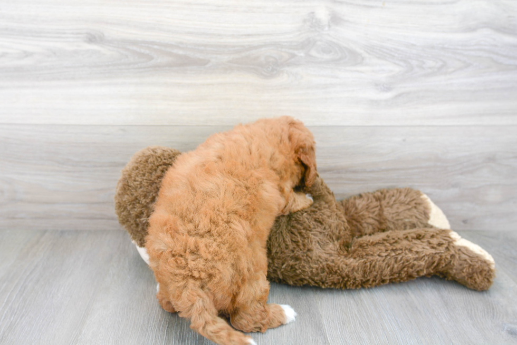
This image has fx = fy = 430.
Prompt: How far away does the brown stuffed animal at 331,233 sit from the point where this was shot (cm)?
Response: 63.9cm

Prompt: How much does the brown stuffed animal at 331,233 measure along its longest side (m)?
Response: 0.560m

